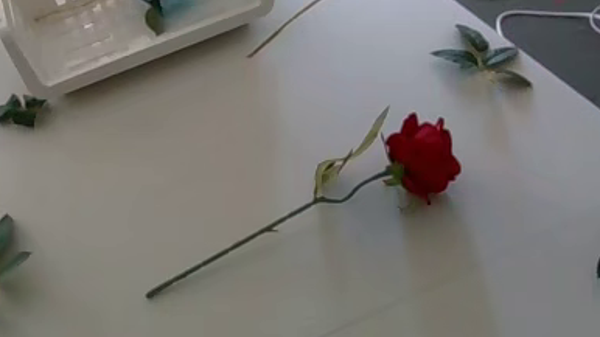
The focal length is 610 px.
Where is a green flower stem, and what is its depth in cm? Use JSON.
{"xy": [380, 176], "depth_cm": 63.9}
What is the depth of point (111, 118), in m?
0.808
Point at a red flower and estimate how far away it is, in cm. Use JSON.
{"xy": [418, 159], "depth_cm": 58.6}
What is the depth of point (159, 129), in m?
0.776
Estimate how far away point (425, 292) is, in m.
0.556
